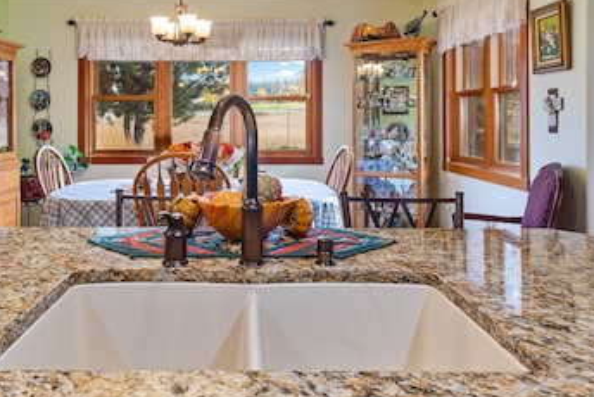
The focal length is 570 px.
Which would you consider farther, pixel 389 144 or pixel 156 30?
pixel 389 144

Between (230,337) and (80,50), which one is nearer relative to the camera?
(230,337)

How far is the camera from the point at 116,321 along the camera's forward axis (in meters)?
1.10

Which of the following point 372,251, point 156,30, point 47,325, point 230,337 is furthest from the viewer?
point 156,30

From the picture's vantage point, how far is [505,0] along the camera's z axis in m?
3.61

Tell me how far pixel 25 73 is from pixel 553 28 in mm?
4310

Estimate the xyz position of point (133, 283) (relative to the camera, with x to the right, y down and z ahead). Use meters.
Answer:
(-0.32, 0.17, 1.11)

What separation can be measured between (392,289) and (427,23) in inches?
174

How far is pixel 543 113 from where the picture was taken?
11.2 feet

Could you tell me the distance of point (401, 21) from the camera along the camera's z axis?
5.27 metres

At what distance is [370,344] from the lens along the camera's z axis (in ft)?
3.78

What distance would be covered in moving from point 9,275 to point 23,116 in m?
4.57

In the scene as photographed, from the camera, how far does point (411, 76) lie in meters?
4.78

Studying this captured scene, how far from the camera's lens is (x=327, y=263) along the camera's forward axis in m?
1.19

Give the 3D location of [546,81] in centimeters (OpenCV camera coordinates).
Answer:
(140, -67, 337)

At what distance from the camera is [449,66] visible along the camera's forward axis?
15.6 ft

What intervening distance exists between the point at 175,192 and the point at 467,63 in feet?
9.13

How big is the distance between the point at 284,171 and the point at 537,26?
8.54 ft

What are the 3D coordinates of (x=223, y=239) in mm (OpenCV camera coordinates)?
(-174, 93, 1343)

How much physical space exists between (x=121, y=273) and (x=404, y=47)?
3990 millimetres

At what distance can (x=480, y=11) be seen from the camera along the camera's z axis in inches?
155

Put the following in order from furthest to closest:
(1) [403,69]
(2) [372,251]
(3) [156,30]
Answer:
1. (1) [403,69]
2. (3) [156,30]
3. (2) [372,251]

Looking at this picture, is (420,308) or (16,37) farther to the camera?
(16,37)
